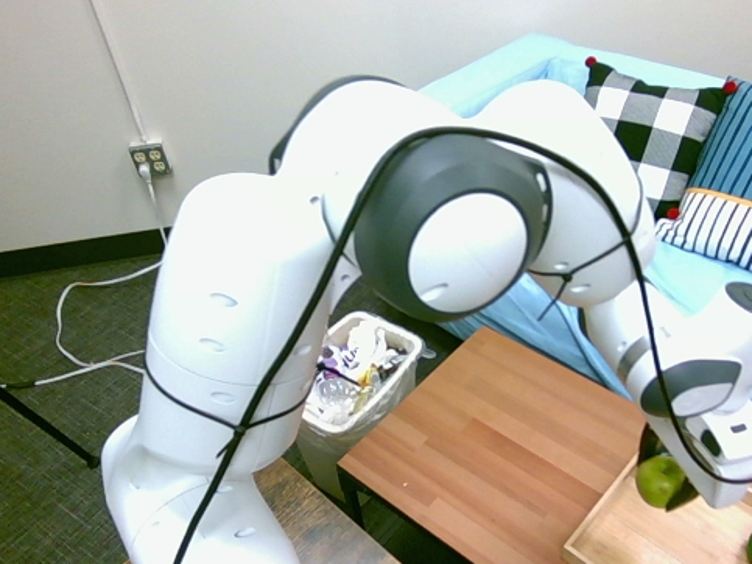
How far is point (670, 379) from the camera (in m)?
0.618
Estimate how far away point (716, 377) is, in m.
0.620
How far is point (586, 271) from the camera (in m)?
0.459
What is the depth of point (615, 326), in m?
0.675
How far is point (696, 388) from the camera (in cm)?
62.3
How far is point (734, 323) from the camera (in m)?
0.623
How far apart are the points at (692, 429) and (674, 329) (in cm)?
15.2
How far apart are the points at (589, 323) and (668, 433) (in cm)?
21.3
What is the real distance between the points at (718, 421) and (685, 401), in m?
0.100
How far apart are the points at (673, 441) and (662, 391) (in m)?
0.203
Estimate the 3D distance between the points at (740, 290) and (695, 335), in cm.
7.1
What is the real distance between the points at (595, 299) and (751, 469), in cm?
36.6
